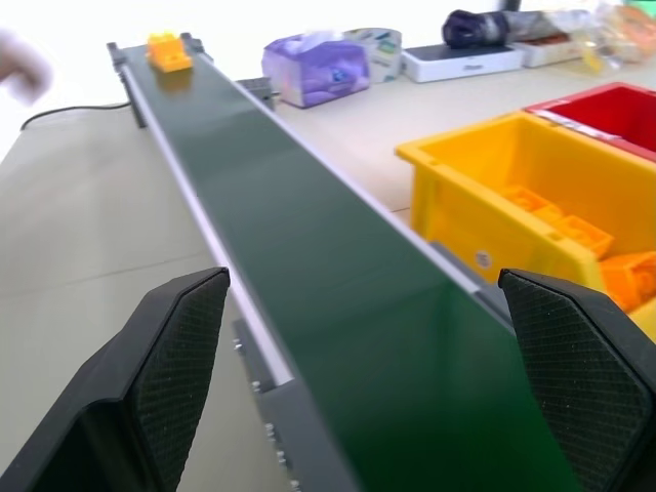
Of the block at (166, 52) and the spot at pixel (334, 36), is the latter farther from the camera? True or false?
True.
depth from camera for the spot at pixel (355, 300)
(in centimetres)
It's about 16.6 cm away.
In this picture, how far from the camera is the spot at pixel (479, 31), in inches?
It's about 24.4 in away.
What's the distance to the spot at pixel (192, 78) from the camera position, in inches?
It's 17.0 in away.
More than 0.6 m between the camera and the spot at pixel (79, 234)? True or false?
False.
